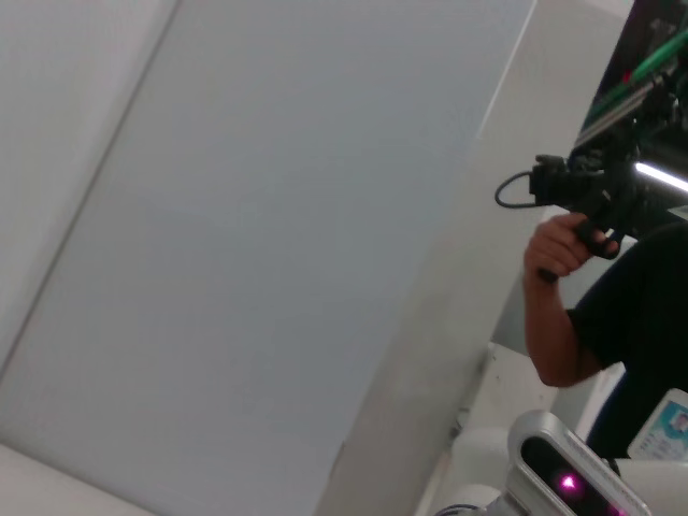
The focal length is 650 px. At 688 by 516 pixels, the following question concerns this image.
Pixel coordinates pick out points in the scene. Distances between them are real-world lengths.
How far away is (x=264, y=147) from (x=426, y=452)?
105.9 centimetres

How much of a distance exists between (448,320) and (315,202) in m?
0.92

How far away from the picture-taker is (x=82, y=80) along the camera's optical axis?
2.148 ft

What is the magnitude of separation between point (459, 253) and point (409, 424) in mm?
427

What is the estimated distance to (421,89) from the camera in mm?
742

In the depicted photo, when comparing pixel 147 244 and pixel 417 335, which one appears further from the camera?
pixel 417 335

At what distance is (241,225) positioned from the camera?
0.73 metres

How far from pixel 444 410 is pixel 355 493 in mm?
288

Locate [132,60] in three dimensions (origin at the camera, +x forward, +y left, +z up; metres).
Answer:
(0.724, 0.224, 0.220)

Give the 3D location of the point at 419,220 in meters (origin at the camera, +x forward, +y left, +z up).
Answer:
(0.731, -0.093, 0.045)

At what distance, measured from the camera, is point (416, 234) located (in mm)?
730

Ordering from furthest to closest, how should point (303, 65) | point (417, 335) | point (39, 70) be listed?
1. point (417, 335)
2. point (303, 65)
3. point (39, 70)

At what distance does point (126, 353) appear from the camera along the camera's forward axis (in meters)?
0.72

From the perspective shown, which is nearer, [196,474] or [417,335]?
[196,474]

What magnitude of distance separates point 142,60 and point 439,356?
1060mm

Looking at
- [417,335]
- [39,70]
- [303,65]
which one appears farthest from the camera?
[417,335]

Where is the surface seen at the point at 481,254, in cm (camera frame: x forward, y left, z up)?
(159.8, -35.1, 1.6)

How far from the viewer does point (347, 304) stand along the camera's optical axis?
28.49 inches

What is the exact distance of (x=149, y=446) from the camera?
2.339 ft

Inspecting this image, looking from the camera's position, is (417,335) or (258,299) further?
(417,335)

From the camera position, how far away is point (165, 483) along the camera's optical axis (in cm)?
70.9

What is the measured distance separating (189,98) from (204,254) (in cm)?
17.8

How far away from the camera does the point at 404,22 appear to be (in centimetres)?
74.9
